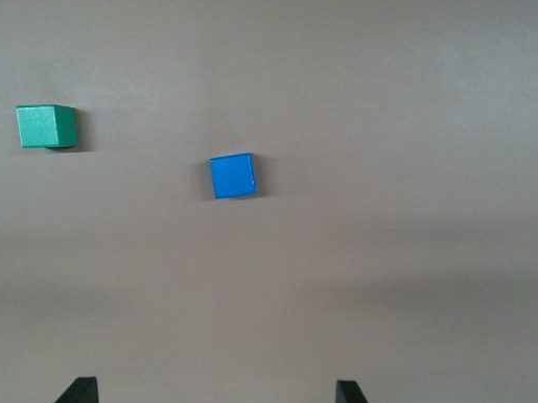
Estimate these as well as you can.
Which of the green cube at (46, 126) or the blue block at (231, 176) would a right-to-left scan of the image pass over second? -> the green cube
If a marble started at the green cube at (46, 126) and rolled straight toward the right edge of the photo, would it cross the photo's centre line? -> yes
